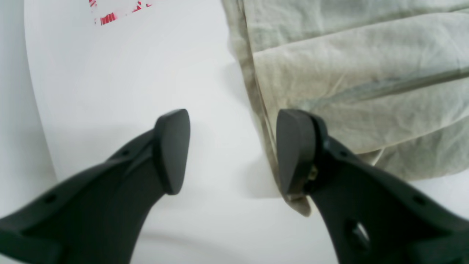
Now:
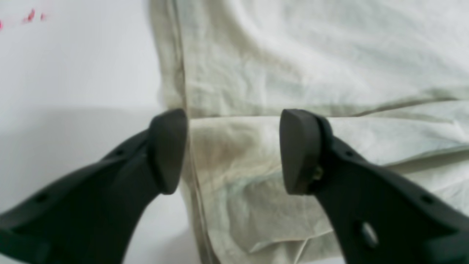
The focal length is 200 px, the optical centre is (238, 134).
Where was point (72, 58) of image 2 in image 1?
[168, 31]
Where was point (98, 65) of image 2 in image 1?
[184, 31]
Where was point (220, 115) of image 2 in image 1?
[279, 48]
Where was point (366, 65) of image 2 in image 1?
out of view
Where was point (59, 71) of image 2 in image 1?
[162, 43]
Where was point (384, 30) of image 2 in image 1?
out of view
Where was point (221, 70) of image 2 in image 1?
[277, 7]
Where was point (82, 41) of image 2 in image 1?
[173, 17]
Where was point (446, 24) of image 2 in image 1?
out of view
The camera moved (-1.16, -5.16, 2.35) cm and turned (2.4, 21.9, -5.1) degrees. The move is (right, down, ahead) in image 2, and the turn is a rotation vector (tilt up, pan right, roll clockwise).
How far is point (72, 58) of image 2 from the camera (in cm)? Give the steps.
In image 1: (168, 31)
Lens distortion: small
Without the rotation = (168, 31) rotated by (-2.4, -21.9, 5.1) degrees = (79, 8)
Parallax in y = 8 - 58 = -50 px
Pixels from centre = 8 - 134 = -126 px
Depth = (focal length * move down - pixels from centre * move ahead) / parallax = (200 * (-5.16) - (-126) * 2.35) / (-50) = (-1032 - (-296.1)) / (-50) = -735.9 / (-50) = 14.7 cm
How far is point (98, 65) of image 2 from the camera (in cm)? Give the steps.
In image 1: (184, 31)
Lens distortion: small
Without the rotation = (184, 31) rotated by (-2.4, -21.9, 5.1) degrees = (102, 14)
Parallax in y = 14 - 65 = -51 px
Pixels from centre = 14 - 134 = -120 px
Depth = (focal length * move down - pixels from centre * move ahead) / parallax = (200 * (-5.16) - (-120) * 2.35) / (-51) = (-1032 - (-282)) / (-51) = -750 / (-51) = 14.7 cm
